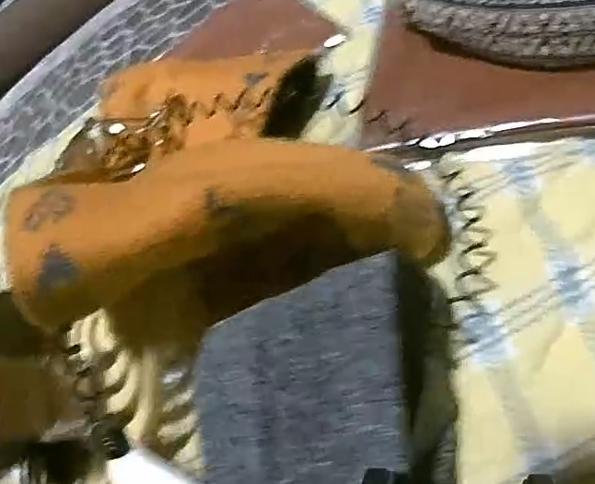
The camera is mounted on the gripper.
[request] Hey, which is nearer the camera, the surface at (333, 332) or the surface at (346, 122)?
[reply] The surface at (333, 332).
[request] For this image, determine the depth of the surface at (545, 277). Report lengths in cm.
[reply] 15.0 centimeters.
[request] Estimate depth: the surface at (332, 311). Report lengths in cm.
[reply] 13.0 centimeters.
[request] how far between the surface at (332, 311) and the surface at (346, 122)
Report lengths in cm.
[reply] 11.8 centimeters.
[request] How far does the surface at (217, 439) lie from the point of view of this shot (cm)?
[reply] 12.8 centimeters.
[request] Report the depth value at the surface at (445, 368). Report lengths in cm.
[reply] 15.2 centimeters.
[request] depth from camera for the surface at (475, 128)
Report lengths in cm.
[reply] 18.7 centimeters.
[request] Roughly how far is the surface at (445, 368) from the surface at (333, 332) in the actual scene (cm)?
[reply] 4.3 centimeters.
